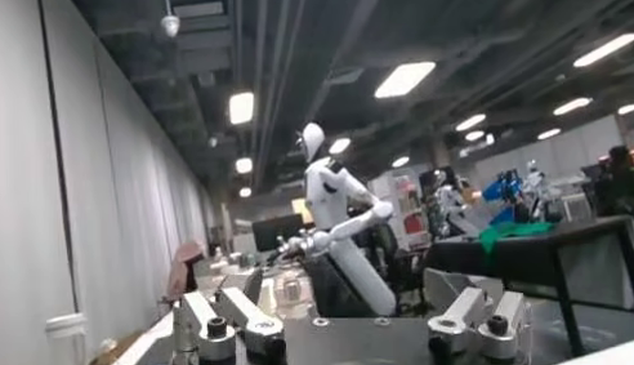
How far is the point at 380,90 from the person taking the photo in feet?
21.636

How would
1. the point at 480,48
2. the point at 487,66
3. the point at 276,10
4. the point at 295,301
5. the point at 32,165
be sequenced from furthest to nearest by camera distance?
the point at 487,66, the point at 480,48, the point at 276,10, the point at 32,165, the point at 295,301

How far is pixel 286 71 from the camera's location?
5901 millimetres

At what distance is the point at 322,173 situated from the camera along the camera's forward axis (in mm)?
2189

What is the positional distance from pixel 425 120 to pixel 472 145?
3.135 feet

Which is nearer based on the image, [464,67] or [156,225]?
[156,225]

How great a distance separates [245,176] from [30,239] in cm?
539.5

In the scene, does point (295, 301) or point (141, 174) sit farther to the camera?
point (141, 174)

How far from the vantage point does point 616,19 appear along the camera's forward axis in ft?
20.996

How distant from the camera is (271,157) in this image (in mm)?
7733

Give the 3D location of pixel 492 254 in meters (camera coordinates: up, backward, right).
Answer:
(-0.434, -2.556, 1.059)

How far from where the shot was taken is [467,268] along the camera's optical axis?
9.267 ft

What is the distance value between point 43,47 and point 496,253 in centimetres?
334.3

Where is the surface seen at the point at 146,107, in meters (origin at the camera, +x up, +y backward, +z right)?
(1.090, -6.175, -2.494)

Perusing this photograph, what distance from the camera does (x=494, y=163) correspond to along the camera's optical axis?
25.246 ft

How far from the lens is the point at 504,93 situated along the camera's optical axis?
25.880 ft

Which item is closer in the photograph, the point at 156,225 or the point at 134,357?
the point at 134,357

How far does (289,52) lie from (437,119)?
374.9cm

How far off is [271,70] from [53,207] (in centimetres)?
369.7

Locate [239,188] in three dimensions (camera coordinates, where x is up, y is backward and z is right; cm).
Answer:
(-11.5, -765.5, -140.2)

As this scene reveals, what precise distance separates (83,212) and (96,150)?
74.3 centimetres

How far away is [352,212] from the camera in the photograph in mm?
2307

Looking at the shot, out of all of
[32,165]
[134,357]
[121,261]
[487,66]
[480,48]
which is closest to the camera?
[134,357]
